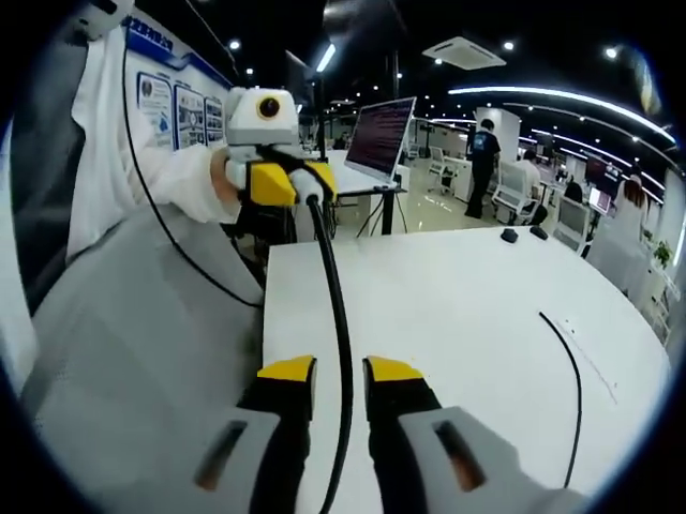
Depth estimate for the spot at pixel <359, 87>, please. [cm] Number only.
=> 424.2
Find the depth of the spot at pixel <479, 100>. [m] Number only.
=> 3.952
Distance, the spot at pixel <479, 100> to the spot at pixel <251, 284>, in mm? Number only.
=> 6595
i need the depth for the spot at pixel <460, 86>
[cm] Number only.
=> 346.1
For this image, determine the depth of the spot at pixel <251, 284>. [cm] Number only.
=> 39.1
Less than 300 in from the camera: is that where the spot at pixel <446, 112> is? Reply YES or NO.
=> YES
